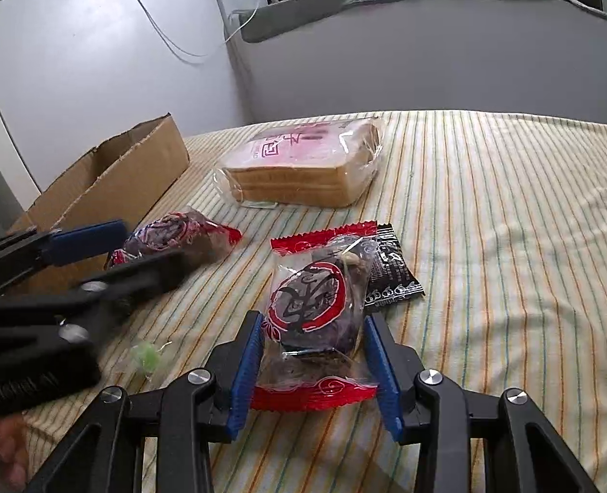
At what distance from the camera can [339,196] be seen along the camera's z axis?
184 millimetres

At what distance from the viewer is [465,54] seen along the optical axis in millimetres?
503

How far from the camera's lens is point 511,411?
0.177 ft

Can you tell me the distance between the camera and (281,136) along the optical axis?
0.719ft

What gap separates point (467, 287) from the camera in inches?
4.87

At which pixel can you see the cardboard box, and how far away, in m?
(115, 180), 0.213 m

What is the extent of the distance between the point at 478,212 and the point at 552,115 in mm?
694

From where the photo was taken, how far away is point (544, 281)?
0.364ft

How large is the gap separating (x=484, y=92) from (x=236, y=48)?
63.2cm

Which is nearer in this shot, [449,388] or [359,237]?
[449,388]

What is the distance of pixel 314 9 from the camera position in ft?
1.757

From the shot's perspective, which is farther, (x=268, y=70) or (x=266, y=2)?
(x=266, y=2)

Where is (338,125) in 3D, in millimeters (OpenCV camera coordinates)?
(26, -90, 210)

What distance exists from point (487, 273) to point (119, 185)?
0.270 meters

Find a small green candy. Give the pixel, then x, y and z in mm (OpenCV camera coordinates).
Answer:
[146, 354], at (-81, 55, 132)

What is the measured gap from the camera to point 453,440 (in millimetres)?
50

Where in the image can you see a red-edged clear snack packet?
(312, 305)

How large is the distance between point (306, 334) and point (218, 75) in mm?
729

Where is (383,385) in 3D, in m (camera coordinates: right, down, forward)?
(0.023, 0.041, 0.080)

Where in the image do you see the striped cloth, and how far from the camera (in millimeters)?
(528, 252), 126 millimeters

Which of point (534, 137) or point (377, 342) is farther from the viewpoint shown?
point (534, 137)

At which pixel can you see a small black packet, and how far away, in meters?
(389,272), 0.135 meters
